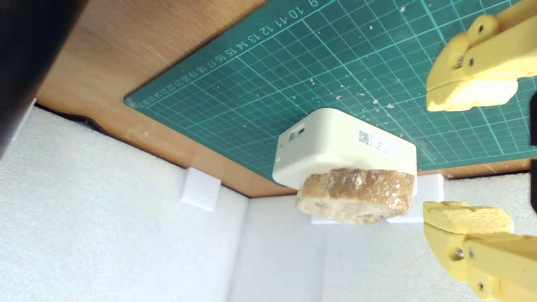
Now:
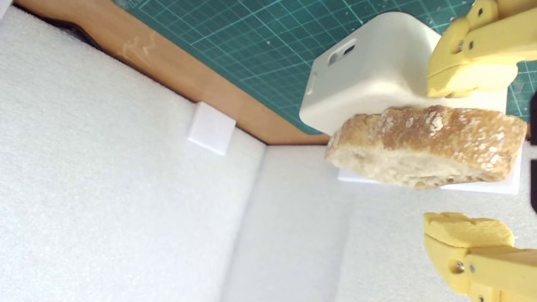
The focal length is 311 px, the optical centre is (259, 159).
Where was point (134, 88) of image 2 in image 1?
[135, 162]
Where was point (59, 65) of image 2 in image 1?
[74, 150]
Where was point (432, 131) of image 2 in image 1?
[356, 185]
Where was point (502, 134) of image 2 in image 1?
[399, 184]
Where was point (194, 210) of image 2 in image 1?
[190, 263]
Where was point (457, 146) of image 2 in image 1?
[372, 194]
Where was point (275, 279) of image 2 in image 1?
out of view
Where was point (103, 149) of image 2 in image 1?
[111, 217]
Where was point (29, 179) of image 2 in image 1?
[51, 248]
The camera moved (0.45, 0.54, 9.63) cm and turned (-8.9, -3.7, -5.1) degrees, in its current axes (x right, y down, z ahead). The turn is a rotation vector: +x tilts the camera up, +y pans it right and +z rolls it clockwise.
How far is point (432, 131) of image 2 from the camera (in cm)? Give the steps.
In image 1: (356, 185)
Lens distortion: small
With the camera's turn undone = (356, 185) rotated by (8.9, 3.7, 5.1) degrees = (378, 146)
Parallax in x = 378 - 432 = -54 px
Pixels from centre = 378 - 259 = 119 px
Depth = (focal length * move right - pixels from centre * move ahead) / parallax = (311 * 0.45 - 119 * 9.63) / (-54) = (139.95 - 1145.97) / (-54) = -1006.02 / (-54) = 18.6 cm
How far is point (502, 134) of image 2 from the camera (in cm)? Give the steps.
In image 1: (399, 184)
Lens distortion: small
With the camera's turn undone = (399, 184) rotated by (8.9, 3.7, 5.1) degrees = (423, 149)
Parallax in x = 423 - 502 = -79 px
Pixels from centre = 423 - 259 = 164 px
Depth = (focal length * move right - pixels from centre * move ahead) / parallax = (311 * 0.45 - 164 * 9.63) / (-79) = (139.95 - 1579.32) / (-79) = -1439.37 / (-79) = 18.2 cm
